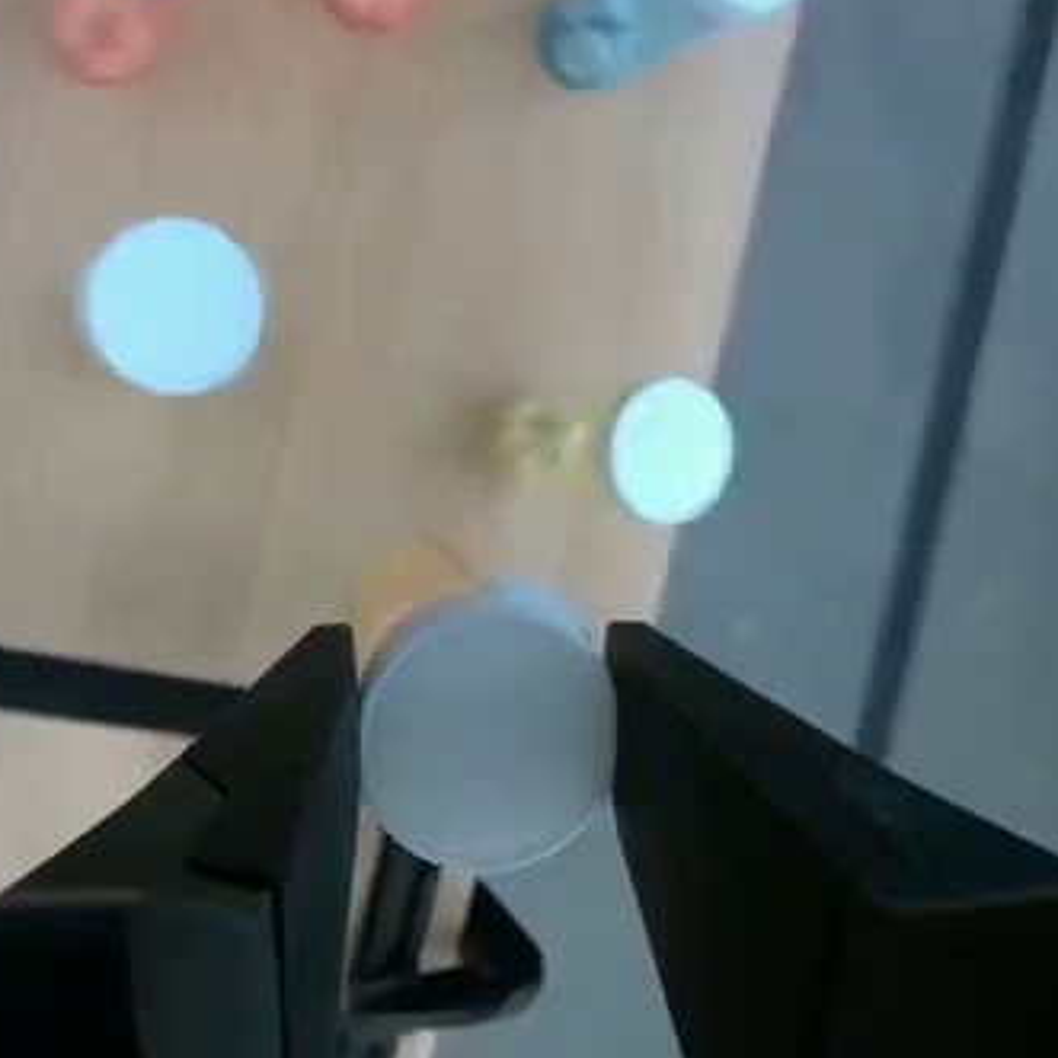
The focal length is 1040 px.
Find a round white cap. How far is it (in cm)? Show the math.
Location: (672, 426)
Endpoints: (669, 378), (669, 522)
Size in the image = 522 - 378 = 144 px
Real size ~ 2.6 cm
Distance = focal length * real size / size in the image = 1040 * 2.6 / 144 = 18.8 cm
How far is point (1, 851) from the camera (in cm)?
35.3
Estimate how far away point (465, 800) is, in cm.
10.0
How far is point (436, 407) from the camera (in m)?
0.238
